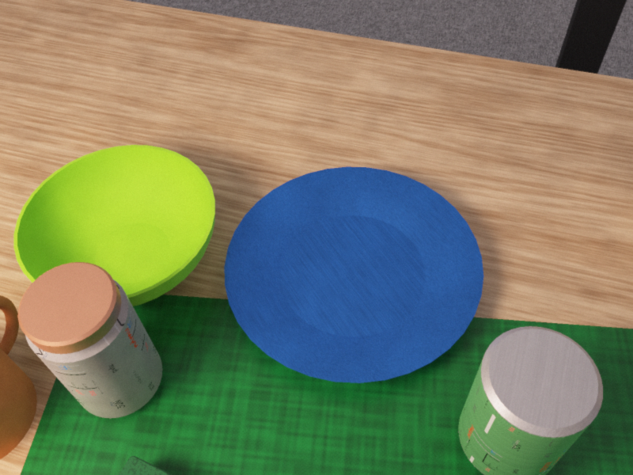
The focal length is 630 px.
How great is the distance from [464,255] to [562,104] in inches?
9.93

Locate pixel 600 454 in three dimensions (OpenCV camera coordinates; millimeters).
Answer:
(212, 162, 471)

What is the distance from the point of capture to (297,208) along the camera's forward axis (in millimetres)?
607

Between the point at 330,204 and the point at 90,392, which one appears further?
the point at 330,204

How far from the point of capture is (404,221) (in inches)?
23.55

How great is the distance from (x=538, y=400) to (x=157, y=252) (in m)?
0.362

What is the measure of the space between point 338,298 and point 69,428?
9.51 inches

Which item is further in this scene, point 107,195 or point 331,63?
point 331,63

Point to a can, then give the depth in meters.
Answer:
(528, 402), 0.384 meters

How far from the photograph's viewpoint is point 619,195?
617 mm

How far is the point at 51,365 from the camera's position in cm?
42.5

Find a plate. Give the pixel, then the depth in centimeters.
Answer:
[354,275], 56.9 centimeters

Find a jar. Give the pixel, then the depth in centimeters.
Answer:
(91, 339), 41.0 centimeters

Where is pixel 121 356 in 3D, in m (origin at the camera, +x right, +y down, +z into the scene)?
(-0.136, 0.083, 0.441)

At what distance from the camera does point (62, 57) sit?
0.779 meters

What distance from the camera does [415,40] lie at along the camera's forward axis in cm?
221.9

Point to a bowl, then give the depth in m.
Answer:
[120, 218], 0.616 m

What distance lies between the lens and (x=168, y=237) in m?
0.601

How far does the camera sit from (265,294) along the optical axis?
21.78 inches

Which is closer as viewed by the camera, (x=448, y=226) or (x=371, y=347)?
(x=371, y=347)

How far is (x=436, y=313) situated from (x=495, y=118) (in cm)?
26.3
